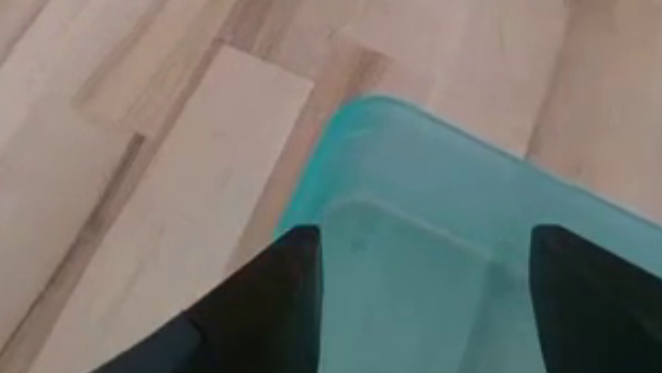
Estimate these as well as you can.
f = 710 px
**how far the surface at x=406, y=18 from the surface at x=139, y=77
(Unit: cm) Digits only.**
12

**The surface at x=12, y=347: less than 40 cm from camera?**
Yes.

**Depth reading at the surface at x=84, y=220 in cm? Digits only.**
26

